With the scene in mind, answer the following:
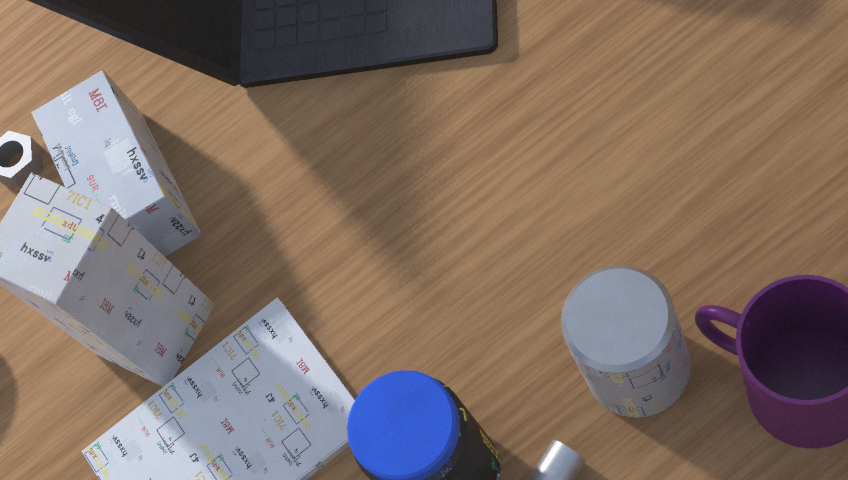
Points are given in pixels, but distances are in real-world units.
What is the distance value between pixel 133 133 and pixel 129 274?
0.153 metres

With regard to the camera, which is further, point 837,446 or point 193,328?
point 193,328

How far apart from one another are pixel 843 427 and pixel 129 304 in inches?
19.44

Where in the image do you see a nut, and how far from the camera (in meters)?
(27, 161), 1.303 meters

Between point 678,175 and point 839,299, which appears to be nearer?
point 839,299

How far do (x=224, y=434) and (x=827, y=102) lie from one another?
505 millimetres

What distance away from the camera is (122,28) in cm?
122.0

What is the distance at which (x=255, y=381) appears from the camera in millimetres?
1189

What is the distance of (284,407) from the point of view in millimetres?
1175

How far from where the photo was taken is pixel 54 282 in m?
1.053

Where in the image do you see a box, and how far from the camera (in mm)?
[99,280], 1082 mm

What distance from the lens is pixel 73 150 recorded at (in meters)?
1.229

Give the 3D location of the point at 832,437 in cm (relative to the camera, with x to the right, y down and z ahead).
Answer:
(27.0, 13.0, 105.7)

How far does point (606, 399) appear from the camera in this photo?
109.0 cm

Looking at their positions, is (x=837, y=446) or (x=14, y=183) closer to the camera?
(x=837, y=446)

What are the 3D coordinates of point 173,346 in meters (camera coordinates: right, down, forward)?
(-0.188, 0.080, 1.199)

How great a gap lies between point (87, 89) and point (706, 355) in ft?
1.696

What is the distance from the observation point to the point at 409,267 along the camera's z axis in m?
1.203

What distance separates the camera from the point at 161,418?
1196mm
